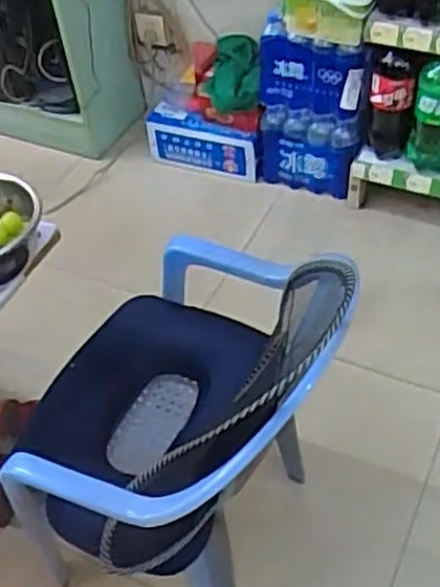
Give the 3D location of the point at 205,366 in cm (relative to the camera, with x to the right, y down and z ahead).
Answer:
(-2.2, 12.1, 120.6)

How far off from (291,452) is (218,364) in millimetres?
311

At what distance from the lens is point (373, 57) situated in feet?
5.180

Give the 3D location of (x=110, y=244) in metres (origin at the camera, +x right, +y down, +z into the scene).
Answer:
(-0.293, -0.130, 1.989)

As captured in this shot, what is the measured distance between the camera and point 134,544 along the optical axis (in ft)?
3.065

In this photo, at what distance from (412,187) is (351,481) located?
759 mm

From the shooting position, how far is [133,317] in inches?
49.90

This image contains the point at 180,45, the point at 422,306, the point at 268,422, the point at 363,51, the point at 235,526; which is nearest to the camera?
the point at 268,422

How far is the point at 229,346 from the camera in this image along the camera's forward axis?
120.0cm

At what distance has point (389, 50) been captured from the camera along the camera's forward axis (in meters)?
1.540

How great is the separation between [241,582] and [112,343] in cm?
48.2

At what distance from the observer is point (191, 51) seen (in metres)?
1.966

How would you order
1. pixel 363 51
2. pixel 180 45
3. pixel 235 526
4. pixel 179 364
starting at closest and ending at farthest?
pixel 179 364 < pixel 235 526 < pixel 363 51 < pixel 180 45

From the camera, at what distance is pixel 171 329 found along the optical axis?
1.247 m

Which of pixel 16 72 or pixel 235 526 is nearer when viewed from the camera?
pixel 235 526

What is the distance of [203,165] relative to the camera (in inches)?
78.94

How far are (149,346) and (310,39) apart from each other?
806mm

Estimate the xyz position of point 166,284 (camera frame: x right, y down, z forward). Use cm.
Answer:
(-8.8, -1.4, 121.6)

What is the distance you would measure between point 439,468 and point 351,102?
2.813 ft

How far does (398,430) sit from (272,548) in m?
0.364

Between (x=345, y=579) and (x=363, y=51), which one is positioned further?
(x=363, y=51)

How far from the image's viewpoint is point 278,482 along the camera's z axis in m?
1.389

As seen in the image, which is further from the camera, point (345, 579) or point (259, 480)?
point (259, 480)
